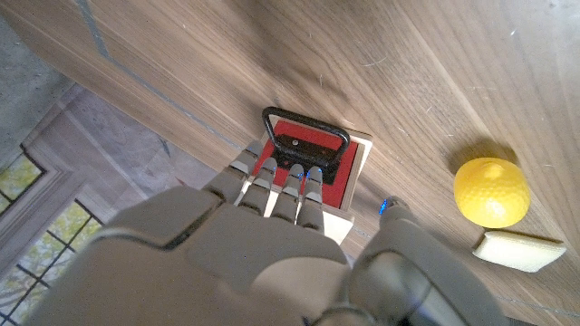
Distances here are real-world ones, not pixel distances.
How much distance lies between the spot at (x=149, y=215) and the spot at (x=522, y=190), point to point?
274 millimetres
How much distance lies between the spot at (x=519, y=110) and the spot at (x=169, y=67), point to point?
412 millimetres
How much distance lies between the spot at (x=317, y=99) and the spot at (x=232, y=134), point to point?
215 millimetres
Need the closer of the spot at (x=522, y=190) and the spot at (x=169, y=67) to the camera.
The spot at (x=522, y=190)
